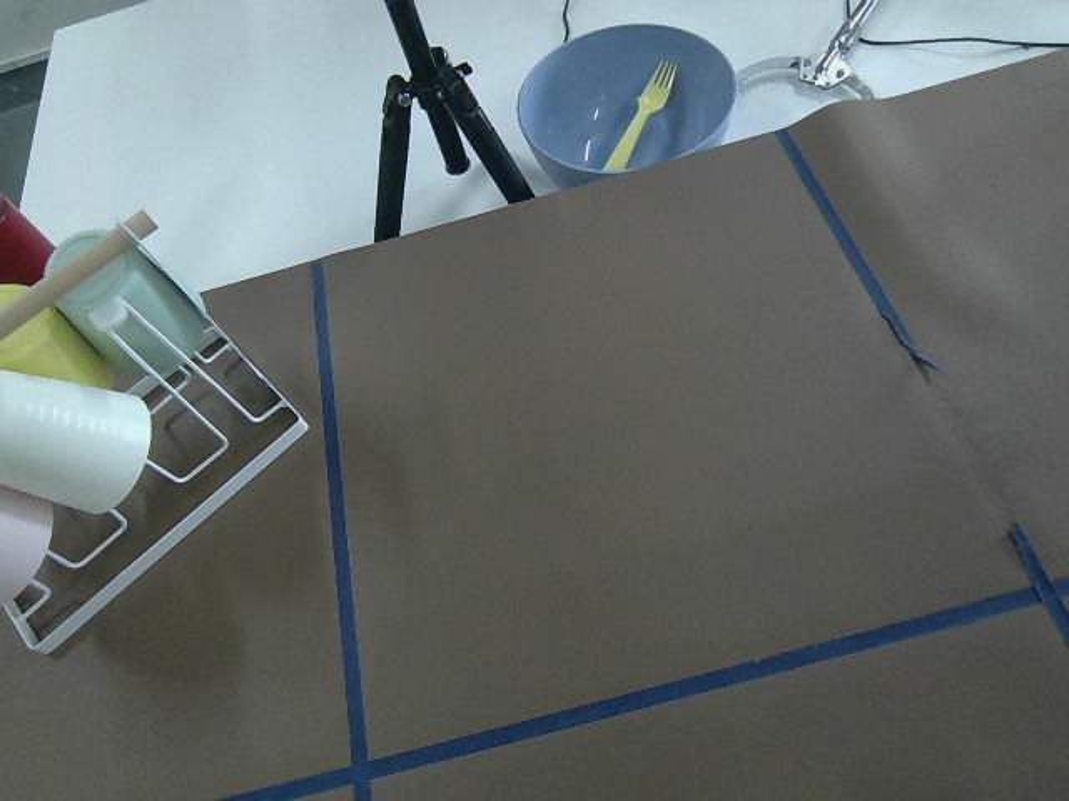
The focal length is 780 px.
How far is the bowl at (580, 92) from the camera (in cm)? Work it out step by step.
Real size ≈ 19.7 cm
Edge pixels: (520, 125), (733, 68)
Apparent size = √((733 - 520)² + (125 - 68)²) = 220 px
Depth = focal length × real size / apparent size = 780 × 19.7 / 220 = 69.8 cm
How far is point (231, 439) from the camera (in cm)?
56.5
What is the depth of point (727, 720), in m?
0.43
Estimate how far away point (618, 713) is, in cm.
43.7
